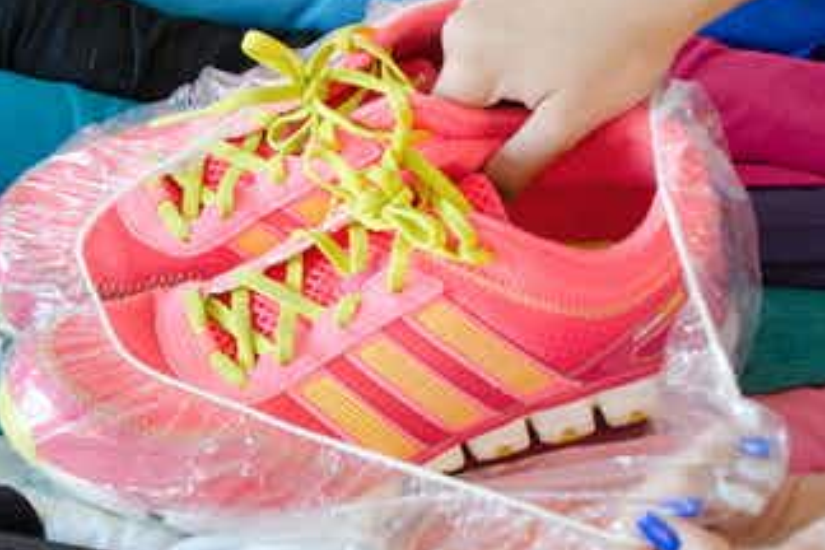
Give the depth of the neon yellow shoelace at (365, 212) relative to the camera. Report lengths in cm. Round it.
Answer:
87
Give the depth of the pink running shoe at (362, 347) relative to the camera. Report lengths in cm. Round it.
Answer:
87
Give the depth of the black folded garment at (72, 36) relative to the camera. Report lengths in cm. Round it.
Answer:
99
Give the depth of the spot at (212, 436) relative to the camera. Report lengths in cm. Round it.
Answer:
86
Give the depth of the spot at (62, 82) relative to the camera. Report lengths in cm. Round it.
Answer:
99
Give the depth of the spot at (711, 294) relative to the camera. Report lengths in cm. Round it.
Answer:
84
